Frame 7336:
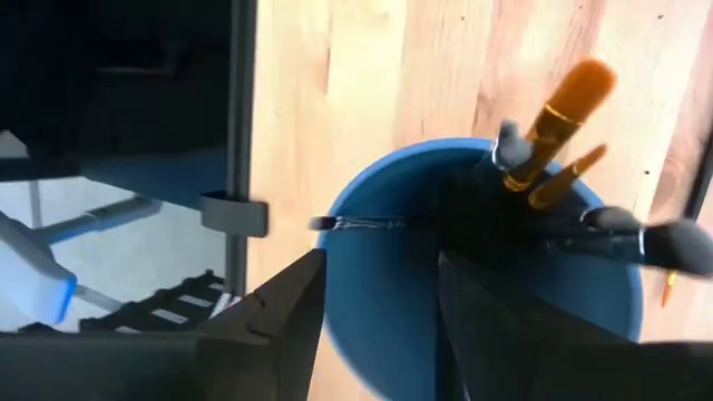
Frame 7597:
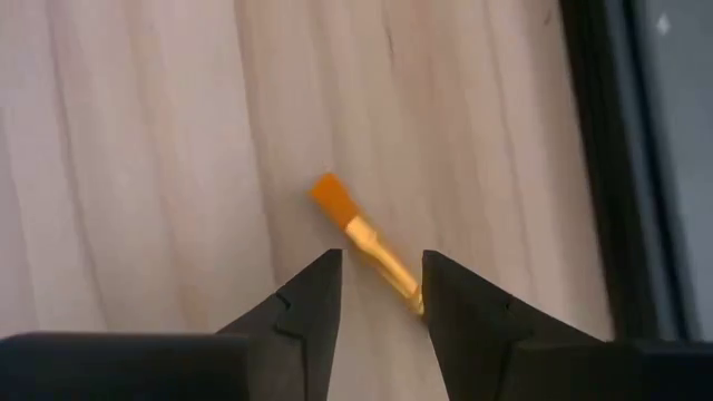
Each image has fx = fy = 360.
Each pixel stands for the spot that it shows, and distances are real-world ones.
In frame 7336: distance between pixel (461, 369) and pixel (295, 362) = 4 cm
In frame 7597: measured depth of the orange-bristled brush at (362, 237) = 12 cm
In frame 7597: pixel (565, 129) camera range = 15 cm
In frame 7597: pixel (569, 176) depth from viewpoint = 15 cm
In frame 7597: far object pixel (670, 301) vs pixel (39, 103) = pixel (670, 301)
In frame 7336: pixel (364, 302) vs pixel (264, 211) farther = pixel (264, 211)
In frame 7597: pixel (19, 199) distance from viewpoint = 11 cm
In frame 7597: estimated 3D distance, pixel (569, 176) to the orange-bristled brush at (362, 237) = 9 cm
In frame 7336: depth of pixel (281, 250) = 27 cm
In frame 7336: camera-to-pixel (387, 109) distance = 22 cm
